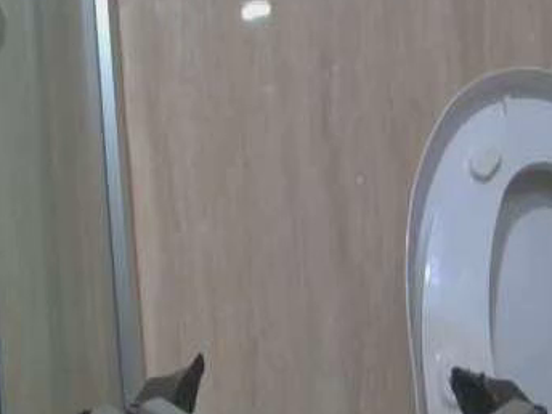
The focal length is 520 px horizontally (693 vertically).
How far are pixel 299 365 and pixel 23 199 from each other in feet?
1.556

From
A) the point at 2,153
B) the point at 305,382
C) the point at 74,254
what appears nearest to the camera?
the point at 2,153

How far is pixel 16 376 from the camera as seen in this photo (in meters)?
0.567

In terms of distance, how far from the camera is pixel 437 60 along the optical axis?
3.032ft

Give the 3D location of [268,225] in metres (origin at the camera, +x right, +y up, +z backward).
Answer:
(-0.012, -0.025, -0.910)

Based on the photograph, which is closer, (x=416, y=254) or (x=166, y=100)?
(x=416, y=254)

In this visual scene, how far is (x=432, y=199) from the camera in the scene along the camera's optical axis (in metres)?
0.637

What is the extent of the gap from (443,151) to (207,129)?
428mm

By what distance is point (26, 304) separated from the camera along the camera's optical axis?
1.976 feet

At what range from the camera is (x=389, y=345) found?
884 mm

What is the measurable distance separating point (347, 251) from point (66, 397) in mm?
465

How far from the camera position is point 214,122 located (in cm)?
92.4

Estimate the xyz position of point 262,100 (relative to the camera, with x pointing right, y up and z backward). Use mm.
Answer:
(-23, 140, -925)

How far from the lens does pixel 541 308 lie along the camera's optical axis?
0.627 m

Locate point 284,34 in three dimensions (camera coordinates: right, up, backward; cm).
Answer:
(1.6, 22.8, -92.8)

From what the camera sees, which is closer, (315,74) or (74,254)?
(74,254)

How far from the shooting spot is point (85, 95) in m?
0.849

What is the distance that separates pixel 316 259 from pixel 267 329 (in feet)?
0.408

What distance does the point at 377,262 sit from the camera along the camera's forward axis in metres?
0.899

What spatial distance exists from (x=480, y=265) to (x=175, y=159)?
0.538m

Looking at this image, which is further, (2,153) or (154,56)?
(154,56)

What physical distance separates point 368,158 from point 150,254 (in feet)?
1.309

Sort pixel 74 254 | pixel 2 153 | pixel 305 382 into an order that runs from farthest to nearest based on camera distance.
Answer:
pixel 305 382, pixel 74 254, pixel 2 153
